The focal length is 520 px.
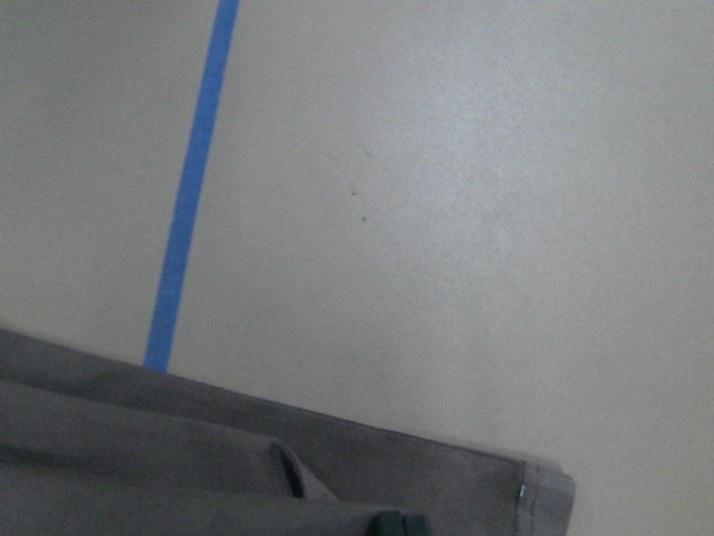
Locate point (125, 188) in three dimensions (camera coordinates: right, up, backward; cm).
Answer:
(-10.5, 3.5, -23.2)

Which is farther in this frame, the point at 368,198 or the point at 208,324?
the point at 368,198

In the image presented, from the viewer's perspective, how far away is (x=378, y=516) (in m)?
0.167

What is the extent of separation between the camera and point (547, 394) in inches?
8.78

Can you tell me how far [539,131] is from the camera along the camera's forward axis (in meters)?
0.260

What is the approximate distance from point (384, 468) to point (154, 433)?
0.300 feet

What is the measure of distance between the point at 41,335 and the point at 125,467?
0.066 meters

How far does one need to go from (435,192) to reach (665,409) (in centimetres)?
14.1

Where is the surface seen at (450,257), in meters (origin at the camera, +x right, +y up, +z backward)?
(0.042, 0.004, -0.238)

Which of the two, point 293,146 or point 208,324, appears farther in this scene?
point 293,146

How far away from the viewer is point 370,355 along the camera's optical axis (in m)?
0.222

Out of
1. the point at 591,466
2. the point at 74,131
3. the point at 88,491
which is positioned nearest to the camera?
the point at 88,491

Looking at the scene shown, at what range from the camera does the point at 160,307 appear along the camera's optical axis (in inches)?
8.63

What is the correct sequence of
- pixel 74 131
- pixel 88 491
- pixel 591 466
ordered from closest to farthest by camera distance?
1. pixel 88 491
2. pixel 591 466
3. pixel 74 131

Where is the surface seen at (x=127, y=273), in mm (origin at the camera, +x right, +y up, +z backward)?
(-99, -3, -222)

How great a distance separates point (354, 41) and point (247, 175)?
3.61 inches

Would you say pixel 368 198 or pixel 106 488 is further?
pixel 368 198

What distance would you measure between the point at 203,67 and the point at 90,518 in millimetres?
198

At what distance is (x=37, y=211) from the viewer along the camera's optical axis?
22.5 centimetres

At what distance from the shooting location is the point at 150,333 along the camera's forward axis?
0.708 feet

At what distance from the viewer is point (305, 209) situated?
0.780 ft

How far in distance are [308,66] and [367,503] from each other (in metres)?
0.203

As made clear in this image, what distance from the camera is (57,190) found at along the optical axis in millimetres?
228
